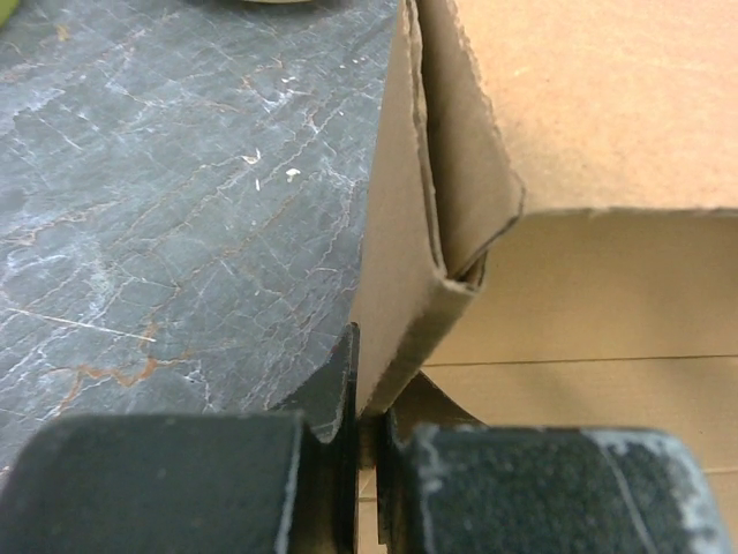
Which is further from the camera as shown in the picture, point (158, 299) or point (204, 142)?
point (204, 142)

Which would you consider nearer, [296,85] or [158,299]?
[158,299]

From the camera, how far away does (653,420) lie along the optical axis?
207mm

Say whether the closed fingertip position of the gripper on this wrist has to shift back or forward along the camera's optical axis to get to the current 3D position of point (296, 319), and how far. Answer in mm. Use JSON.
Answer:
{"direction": "forward", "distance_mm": 81}

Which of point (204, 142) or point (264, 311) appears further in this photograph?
point (204, 142)

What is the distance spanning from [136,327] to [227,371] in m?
0.04

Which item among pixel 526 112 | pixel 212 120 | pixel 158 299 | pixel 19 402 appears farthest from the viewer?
pixel 212 120

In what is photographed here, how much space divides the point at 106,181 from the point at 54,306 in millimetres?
69

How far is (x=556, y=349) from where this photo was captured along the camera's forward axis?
0.20 metres

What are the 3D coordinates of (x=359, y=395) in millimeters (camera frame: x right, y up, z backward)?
(-3, -24, -91)

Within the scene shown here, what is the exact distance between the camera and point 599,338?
19.9 cm

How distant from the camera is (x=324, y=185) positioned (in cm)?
27.1

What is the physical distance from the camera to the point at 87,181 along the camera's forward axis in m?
0.23

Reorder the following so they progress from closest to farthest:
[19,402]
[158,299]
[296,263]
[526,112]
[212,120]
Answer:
1. [526,112]
2. [19,402]
3. [158,299]
4. [296,263]
5. [212,120]

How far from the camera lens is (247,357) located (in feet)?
0.70

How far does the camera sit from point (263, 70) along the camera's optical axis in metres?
0.29

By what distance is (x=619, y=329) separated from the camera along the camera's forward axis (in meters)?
0.19

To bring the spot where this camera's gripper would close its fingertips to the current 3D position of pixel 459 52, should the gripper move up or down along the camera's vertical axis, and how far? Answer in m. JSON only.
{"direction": "up", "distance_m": 0.047}

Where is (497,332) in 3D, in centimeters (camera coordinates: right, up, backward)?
(5.2, -2.3, -19.4)

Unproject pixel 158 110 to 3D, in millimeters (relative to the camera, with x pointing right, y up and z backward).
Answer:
(-124, 96, -256)

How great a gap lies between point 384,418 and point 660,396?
0.625ft

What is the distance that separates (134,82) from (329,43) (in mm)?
138

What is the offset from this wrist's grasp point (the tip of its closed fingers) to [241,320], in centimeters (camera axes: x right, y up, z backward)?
(-6.4, -0.2, -7.2)

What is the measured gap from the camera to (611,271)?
0.16 m

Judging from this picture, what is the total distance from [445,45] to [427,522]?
5.7cm

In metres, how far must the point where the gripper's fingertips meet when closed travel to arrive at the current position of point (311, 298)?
0.09

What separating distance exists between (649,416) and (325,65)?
289 mm
